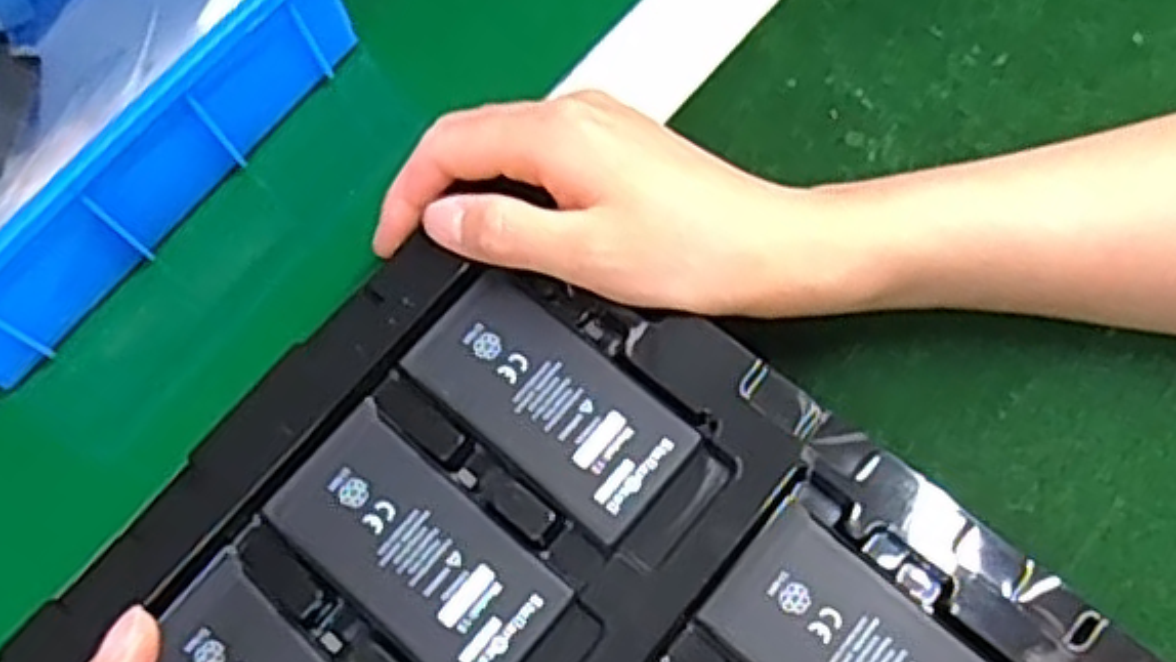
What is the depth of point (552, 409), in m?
0.347
